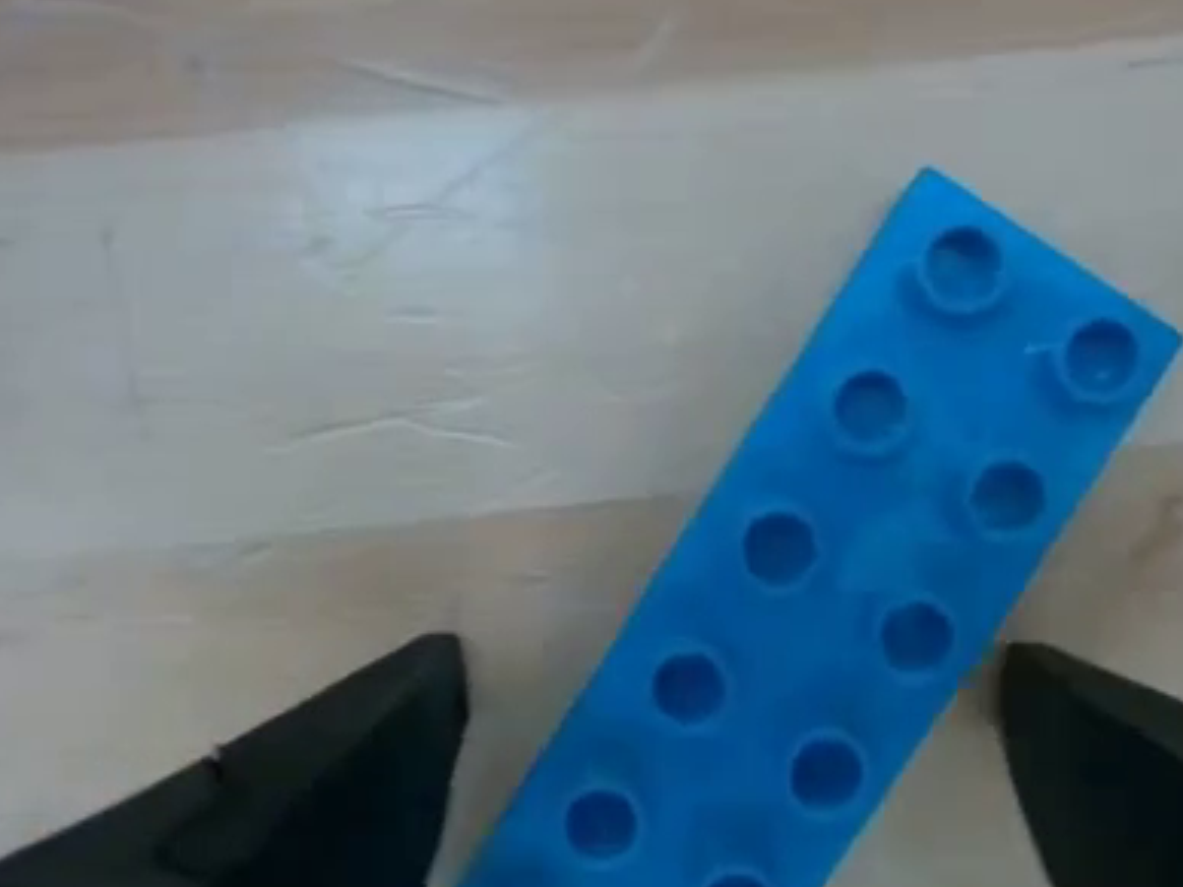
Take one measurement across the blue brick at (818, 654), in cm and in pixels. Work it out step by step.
True size: about 3.0 cm
Edges: (669, 558), (928, 725)
Apparent size = sqrt((928 - 669)^2 + (725 - 558)^2) = 308 px
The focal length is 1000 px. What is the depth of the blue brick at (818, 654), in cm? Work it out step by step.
Depth = focal length * true size / apparent size = 1000 * 3.0 / 308 = 9.7 cm
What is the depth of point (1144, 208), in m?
0.100
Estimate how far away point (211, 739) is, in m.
0.101
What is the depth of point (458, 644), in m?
0.103
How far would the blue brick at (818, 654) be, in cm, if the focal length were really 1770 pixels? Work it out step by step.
Depth = focal length * true size / apparent size = 1770 * 3.0 / 308 = 17.2 cm
